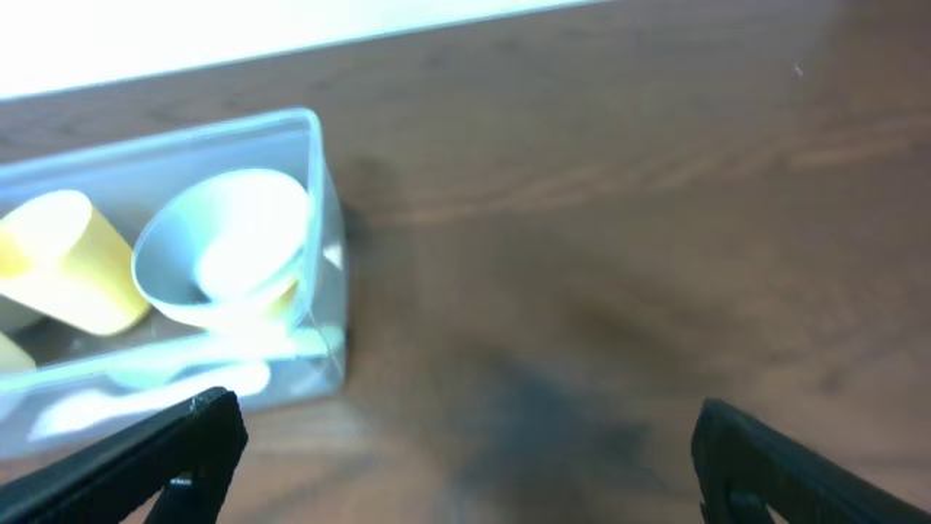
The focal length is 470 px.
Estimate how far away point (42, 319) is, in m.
0.365
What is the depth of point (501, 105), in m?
0.475
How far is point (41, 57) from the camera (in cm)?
56.8
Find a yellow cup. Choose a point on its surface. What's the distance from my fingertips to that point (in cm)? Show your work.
Where the fingertips would meet: at (460, 433), depth ≈ 9.5 cm
Yellow cup: at (66, 253), depth ≈ 28.1 cm
Forward = object depth − fingertip depth = 28.1 − 9.5 = 18.6 cm
Right of the fingertips ≈ -23.8 cm
Down from the fingertips ≈ -3.8 cm
Distance = √(forward² + right² + down²) = √(18.6² + (-23.8)² + (-3.8)²) = 30.4 cm
